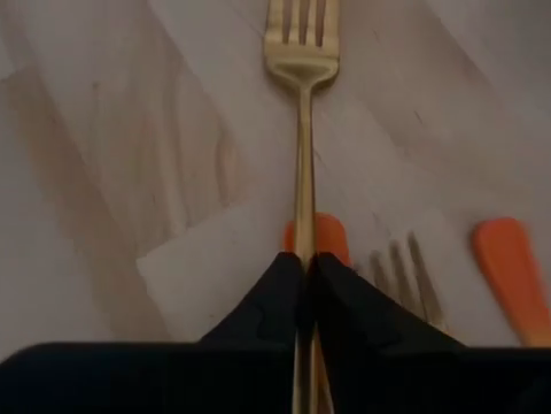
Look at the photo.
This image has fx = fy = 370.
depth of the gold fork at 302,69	12.0 cm
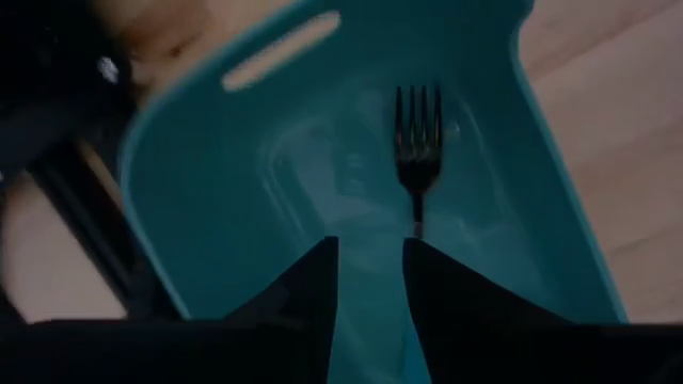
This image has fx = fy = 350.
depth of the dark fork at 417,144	17.2 cm
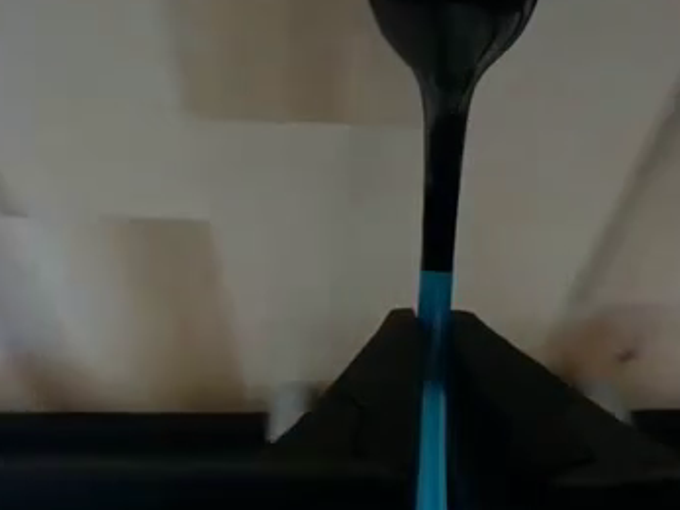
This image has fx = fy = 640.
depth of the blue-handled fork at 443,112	9.1 cm
